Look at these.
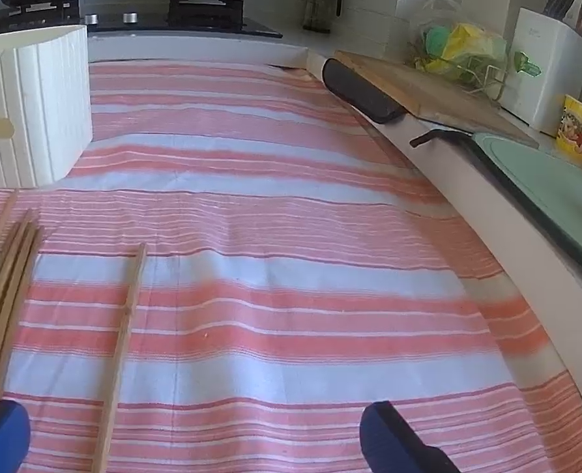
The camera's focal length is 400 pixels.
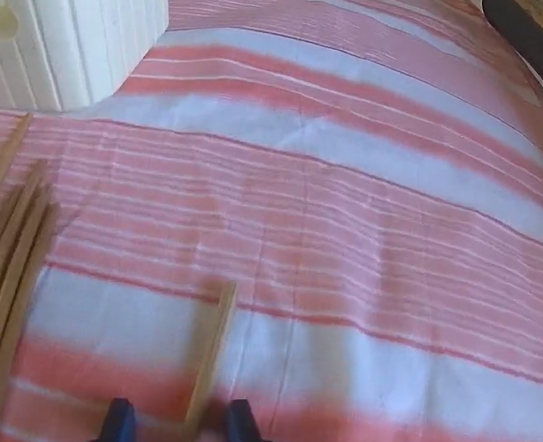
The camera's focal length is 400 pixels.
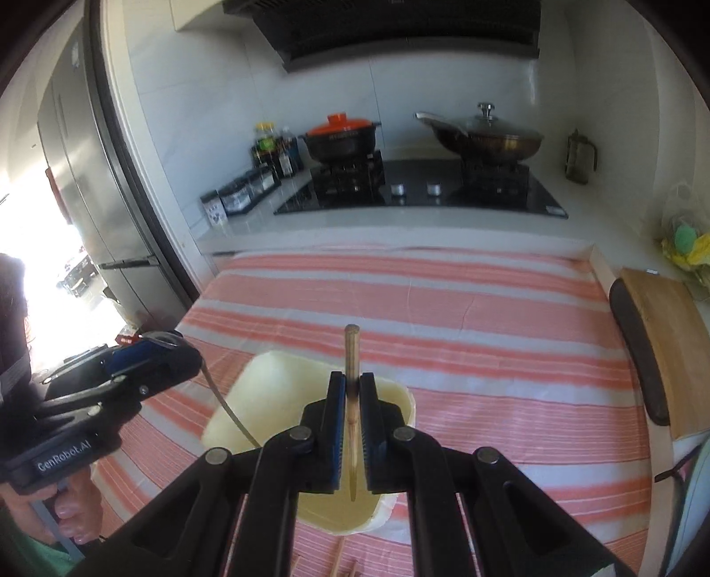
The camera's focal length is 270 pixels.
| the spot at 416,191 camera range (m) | 0.630 |
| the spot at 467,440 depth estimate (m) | 0.262 |
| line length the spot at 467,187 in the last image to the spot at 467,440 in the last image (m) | 0.606 |
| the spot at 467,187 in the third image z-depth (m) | 0.614 |
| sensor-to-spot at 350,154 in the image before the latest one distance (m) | 0.194 |
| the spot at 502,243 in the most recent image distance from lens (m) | 0.470 |
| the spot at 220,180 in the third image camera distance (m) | 0.772 |
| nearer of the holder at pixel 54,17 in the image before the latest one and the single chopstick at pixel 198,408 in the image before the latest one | single chopstick |
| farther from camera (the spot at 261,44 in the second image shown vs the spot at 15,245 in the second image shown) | spot at 261,44 in the second image shown |
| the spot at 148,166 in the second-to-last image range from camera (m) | 0.168 |
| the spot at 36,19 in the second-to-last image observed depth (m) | 0.137 |
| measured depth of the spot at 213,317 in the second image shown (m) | 0.133 |
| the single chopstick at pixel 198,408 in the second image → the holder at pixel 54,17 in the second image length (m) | 0.167 |
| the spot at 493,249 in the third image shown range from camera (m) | 0.485 |
